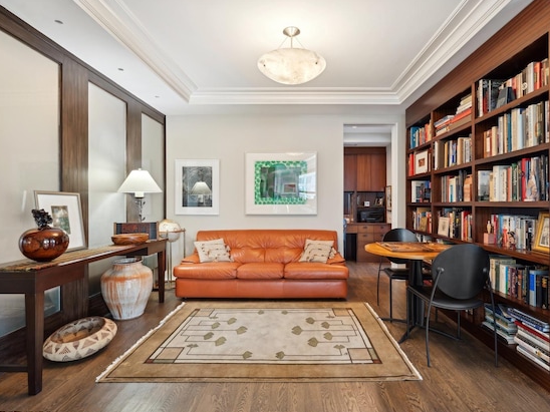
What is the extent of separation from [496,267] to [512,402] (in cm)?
103

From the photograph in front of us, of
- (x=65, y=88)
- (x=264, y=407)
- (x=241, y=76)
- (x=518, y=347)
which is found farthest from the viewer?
(x=241, y=76)

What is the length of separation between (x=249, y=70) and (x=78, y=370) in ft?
10.7

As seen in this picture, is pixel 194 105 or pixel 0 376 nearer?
pixel 0 376

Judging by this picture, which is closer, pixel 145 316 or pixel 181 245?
pixel 145 316

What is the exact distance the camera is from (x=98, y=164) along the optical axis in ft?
10.9

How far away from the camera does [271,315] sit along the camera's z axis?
10.4 feet

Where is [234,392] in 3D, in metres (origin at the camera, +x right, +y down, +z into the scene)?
(-0.26, 1.20, 1.90)

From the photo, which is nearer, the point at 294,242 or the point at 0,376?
the point at 0,376

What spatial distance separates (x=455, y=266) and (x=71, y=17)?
343 cm

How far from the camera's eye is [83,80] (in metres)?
3.06

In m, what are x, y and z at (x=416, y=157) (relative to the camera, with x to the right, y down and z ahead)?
(2.02, -0.69, 4.06)

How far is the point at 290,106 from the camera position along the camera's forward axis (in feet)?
13.9

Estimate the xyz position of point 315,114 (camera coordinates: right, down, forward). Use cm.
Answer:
(65, -143, 456)

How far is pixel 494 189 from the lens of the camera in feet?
8.03

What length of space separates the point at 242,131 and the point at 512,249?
3767 millimetres

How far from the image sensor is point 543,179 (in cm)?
195

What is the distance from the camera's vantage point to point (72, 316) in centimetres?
290

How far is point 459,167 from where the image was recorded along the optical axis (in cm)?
289

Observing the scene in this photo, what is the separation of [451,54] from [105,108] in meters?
3.70

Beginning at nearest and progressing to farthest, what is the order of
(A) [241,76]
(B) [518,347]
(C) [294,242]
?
(B) [518,347] < (A) [241,76] < (C) [294,242]

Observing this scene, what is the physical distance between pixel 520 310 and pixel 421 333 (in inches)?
33.1

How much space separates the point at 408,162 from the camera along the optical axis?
429 cm
